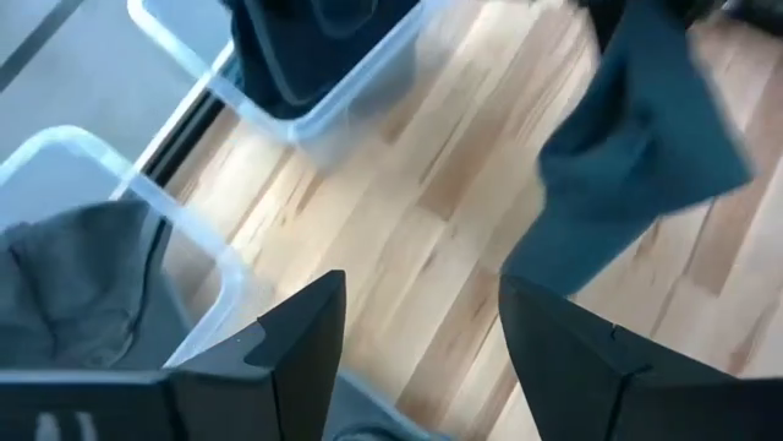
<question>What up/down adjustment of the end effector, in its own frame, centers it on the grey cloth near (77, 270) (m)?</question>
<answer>Move the gripper 0.09m down.</answer>
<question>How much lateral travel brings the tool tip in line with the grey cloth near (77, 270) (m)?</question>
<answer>0.27m to the left, approximately.</answer>
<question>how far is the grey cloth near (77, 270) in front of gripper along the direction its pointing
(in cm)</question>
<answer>19cm along the approach axis.</answer>
